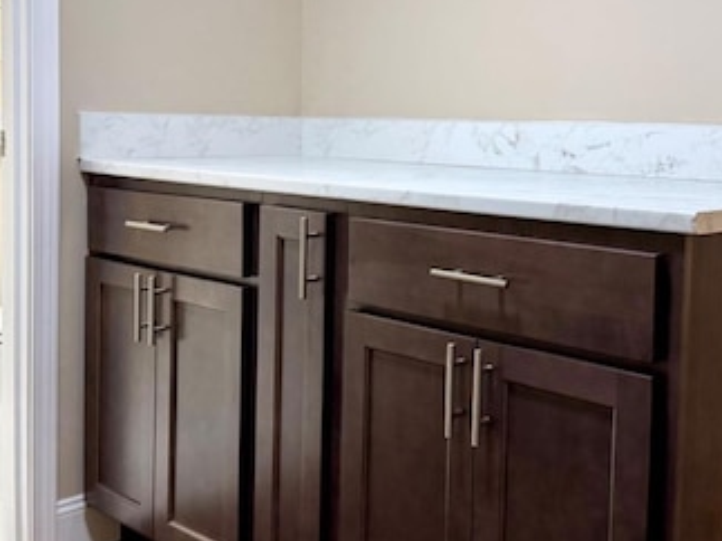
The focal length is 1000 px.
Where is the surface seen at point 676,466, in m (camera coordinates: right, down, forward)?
(0.41, 0.25, 1.31)

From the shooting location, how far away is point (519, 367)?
4.75 feet

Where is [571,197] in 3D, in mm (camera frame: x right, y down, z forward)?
(298, -103, 1409)

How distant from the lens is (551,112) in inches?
83.8

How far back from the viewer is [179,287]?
203 cm

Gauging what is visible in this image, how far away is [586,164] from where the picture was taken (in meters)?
2.06

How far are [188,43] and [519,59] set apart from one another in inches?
31.6

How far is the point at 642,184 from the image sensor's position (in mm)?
1842

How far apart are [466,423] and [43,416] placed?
1134 mm

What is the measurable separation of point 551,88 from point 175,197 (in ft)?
2.70

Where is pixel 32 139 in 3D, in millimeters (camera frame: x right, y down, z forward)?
(-704, -282, 2161)

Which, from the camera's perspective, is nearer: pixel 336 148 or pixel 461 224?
pixel 461 224

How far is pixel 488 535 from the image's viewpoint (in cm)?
151

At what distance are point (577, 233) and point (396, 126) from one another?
113 cm

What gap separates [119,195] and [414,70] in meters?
0.76

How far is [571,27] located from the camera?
6.80 ft

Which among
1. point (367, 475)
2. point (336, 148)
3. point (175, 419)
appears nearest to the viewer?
point (367, 475)

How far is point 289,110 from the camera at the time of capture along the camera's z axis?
267 cm

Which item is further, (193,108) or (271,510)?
(193,108)

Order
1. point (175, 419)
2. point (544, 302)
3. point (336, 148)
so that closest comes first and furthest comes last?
point (544, 302) → point (175, 419) → point (336, 148)

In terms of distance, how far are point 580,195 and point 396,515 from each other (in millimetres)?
603

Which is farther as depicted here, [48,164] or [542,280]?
[48,164]

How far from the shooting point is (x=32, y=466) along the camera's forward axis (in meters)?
2.27
